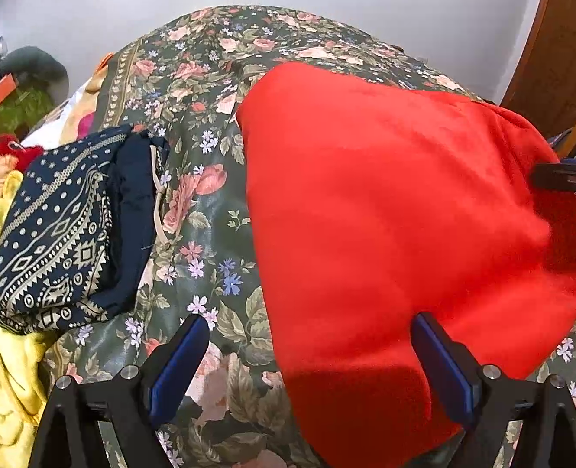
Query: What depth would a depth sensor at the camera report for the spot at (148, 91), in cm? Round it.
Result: I'd say 38 cm.
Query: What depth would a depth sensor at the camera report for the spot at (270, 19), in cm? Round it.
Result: I'd say 46 cm.
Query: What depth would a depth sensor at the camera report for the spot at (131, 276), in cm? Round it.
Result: I'd say 20 cm.
